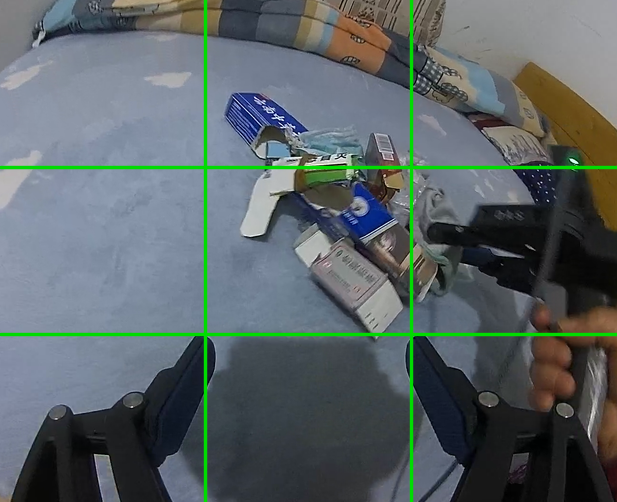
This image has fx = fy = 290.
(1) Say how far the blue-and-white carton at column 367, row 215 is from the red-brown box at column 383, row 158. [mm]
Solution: 107
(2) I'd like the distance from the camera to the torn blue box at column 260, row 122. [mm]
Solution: 289
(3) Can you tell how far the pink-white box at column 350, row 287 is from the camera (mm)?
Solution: 198
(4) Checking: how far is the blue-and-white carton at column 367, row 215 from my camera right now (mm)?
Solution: 201
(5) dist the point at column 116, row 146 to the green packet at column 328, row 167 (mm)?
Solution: 226
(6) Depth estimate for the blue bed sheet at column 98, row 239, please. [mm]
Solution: 182
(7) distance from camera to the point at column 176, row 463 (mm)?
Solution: 122
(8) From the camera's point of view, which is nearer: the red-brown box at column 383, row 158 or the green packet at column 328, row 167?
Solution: green packet
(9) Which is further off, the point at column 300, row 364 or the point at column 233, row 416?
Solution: point at column 300, row 364
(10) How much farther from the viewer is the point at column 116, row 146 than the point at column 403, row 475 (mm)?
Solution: 90
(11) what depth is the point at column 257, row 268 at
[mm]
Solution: 217
